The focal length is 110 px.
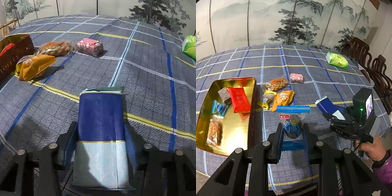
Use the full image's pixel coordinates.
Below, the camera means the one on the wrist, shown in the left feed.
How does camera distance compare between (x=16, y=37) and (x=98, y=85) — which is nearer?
(x=98, y=85)

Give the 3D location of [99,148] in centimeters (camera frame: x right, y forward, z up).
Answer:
(0.1, 9.6, -4.7)

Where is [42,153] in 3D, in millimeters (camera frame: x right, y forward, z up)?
(-40, 66, -40)

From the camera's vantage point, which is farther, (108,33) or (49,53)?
(108,33)

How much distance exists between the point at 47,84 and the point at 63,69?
42 mm

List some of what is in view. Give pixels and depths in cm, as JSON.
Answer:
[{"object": "blue-and-white foil pouch", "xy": [102, 132], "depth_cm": 10.5}]

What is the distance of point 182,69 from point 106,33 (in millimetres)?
236

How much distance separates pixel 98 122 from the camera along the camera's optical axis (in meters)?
0.112

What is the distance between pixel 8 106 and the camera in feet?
0.470

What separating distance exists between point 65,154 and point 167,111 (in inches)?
5.62

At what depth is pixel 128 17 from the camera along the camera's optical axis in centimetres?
78.6

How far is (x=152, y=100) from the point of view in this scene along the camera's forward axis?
149 mm

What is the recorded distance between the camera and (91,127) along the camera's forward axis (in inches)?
4.27

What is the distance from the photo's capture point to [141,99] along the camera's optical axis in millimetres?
150

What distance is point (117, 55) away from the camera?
216 millimetres

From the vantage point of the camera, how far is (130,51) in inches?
8.92

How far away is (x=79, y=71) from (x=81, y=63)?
0.084 ft

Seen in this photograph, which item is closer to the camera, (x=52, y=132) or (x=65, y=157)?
(x=65, y=157)
